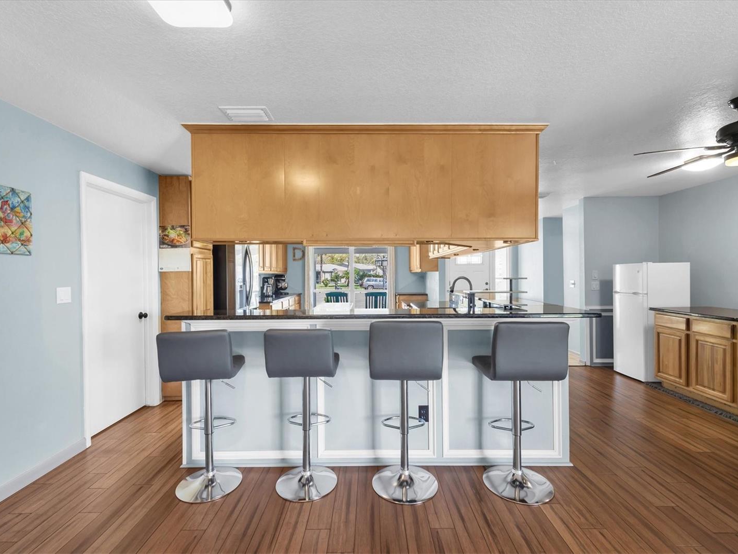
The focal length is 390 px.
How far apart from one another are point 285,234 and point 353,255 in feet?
15.8

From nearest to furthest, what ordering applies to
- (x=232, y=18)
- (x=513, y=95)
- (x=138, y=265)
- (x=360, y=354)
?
(x=232, y=18), (x=513, y=95), (x=360, y=354), (x=138, y=265)

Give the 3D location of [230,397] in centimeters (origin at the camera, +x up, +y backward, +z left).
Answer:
(-86, -276, 98)

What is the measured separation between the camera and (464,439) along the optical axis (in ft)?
8.89

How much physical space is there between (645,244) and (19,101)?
6.71 m

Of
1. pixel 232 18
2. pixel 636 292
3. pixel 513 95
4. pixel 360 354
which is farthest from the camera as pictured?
pixel 636 292

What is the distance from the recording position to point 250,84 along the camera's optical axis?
7.16 feet

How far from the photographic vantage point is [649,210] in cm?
532

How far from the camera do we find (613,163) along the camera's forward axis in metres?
3.69

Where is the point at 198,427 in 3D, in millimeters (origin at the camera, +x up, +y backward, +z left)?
(-990, -2576, 1123)

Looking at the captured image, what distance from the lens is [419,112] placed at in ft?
8.40

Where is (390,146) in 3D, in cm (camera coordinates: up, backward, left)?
(94, -280, -16)

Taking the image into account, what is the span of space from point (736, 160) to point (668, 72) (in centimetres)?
99

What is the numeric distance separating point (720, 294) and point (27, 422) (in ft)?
21.5

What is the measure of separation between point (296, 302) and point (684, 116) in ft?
20.5

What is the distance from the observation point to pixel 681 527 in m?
2.01

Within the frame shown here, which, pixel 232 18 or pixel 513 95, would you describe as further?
pixel 513 95

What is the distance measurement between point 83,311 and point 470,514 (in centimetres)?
309

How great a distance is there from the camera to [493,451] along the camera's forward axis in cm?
270

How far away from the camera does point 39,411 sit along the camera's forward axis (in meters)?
2.61

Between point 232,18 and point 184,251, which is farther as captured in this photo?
point 184,251

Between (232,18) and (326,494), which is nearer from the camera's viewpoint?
(232,18)

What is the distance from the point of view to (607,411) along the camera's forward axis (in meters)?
3.64
